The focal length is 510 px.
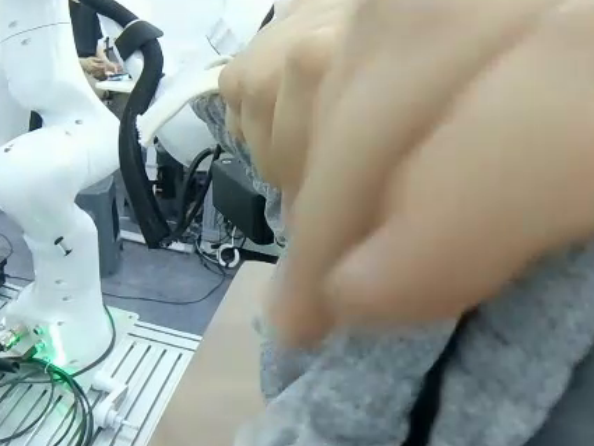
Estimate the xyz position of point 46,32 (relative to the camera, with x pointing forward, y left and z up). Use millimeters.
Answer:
(616, 353, 269)

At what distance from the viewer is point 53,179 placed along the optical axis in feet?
2.073

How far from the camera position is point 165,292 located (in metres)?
2.385

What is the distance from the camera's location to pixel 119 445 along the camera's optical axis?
2.137 feet

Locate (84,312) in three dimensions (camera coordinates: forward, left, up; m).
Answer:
(0.764, 0.348, -0.142)

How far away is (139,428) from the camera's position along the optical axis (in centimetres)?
68.7

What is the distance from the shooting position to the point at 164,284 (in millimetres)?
2445

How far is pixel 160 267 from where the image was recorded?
257.5 cm

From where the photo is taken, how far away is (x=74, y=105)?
69.5 cm

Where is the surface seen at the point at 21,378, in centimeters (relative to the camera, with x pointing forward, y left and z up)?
(71.6, 45.5, -24.8)

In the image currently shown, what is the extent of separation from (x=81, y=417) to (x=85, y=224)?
0.295 meters

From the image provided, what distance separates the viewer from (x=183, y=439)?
52.3cm

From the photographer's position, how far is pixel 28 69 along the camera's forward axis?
628 millimetres

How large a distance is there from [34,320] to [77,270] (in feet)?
0.414
